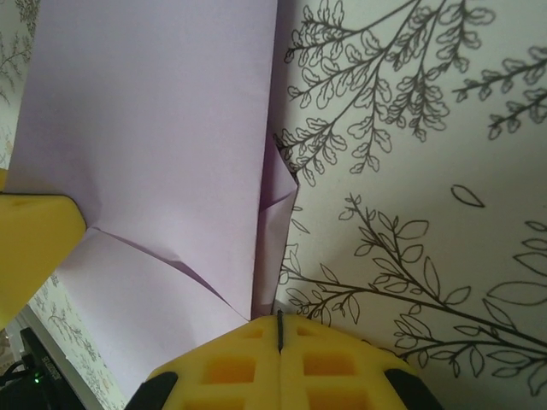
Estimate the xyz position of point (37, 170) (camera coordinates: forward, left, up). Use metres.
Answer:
(0.119, 0.086, 0.012)

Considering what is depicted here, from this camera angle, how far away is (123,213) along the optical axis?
116 mm

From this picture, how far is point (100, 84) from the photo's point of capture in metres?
0.106

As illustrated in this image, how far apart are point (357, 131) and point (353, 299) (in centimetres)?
3.8

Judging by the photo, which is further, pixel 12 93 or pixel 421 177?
pixel 12 93

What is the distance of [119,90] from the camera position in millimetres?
102

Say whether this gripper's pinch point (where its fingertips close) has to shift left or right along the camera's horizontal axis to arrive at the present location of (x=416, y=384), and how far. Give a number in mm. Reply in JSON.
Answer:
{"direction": "right", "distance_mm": 23}

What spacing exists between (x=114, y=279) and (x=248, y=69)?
0.100 meters

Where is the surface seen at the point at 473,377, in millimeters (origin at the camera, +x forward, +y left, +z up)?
(63, -38, -33)

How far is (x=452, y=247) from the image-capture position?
0.196ft

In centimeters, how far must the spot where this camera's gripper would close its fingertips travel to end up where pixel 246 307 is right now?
1.2

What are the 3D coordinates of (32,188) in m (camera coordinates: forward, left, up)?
(0.117, 0.086, 0.006)

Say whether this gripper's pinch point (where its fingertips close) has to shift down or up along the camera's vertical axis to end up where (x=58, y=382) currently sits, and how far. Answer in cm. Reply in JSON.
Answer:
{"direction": "down", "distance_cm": 15.0}

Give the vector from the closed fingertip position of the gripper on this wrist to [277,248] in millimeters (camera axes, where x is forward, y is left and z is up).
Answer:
(-4, 1, 24)

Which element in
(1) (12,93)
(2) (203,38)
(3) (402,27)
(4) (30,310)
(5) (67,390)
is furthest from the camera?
(4) (30,310)

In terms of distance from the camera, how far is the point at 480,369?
0.062 meters

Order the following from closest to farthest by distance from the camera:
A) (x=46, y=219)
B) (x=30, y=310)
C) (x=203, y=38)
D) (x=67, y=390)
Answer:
(x=203, y=38) < (x=46, y=219) < (x=67, y=390) < (x=30, y=310)

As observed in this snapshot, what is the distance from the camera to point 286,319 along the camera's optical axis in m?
0.086

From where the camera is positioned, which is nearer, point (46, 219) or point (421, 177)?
point (421, 177)

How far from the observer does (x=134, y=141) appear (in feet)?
0.339

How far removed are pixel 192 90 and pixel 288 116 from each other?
0.027 m

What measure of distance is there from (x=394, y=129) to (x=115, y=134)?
87mm

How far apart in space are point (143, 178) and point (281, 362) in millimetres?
71

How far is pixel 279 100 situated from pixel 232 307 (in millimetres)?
62

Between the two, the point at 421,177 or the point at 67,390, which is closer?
the point at 421,177

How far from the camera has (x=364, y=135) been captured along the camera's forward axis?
66mm

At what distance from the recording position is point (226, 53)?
77 millimetres
